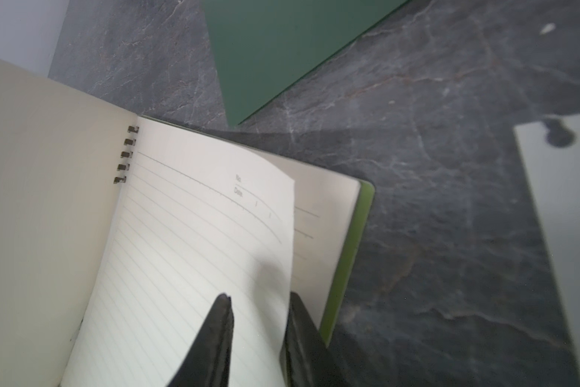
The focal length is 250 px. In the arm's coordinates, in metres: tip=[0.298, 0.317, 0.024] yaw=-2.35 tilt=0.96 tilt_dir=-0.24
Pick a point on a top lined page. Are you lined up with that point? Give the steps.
Top lined page: at (197, 249)
Going straight down, the gripper lands at: (272, 302)
Error right in the picture ≈ -0.049 m
Error up in the picture ≈ 0.019 m
Picture right, in the arm's axes = (cos(yaw), sin(yaw)) = (cos(-2.35), sin(-2.35)) = (-0.703, -0.711)
Picture up, in the arm's axes = (-sin(yaw), cos(yaw)) = (0.711, -0.703)
Move = error right * picture right + error up * picture up = -0.049 * (-0.703, -0.711) + 0.019 * (0.711, -0.703) = (0.048, 0.021) m
Target = tip + move = (0.298, 0.317) + (0.048, 0.021) = (0.346, 0.338) m
Distance to move = sqrt(0.048^2 + 0.021^2) = 0.052 m
Lined up (within 0.02 m)? 0.052 >= 0.02, so no
